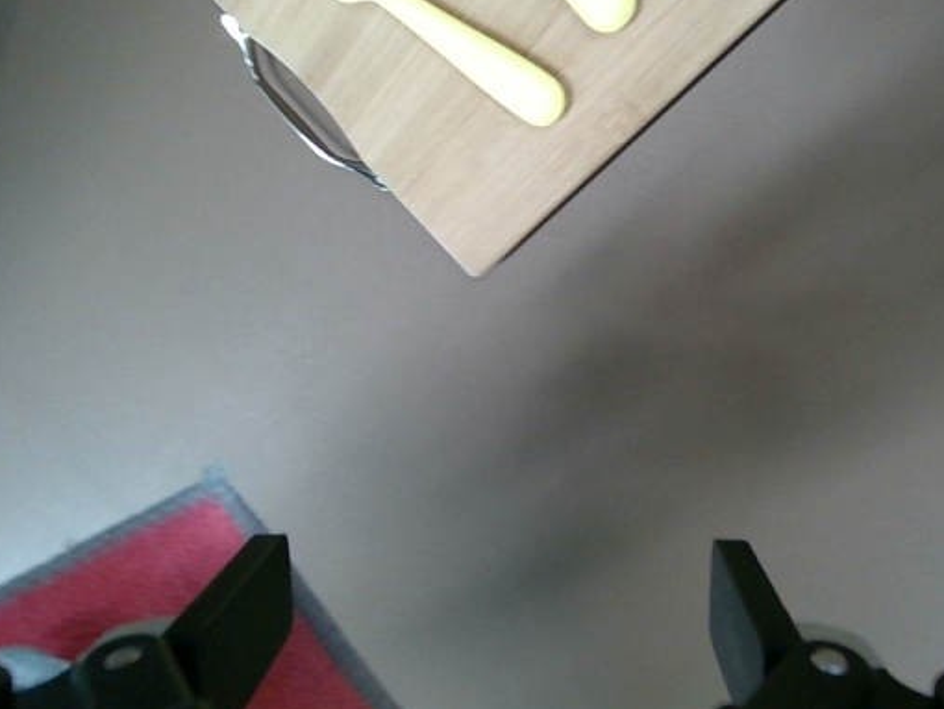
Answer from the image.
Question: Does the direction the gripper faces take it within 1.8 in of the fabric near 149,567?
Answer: No.

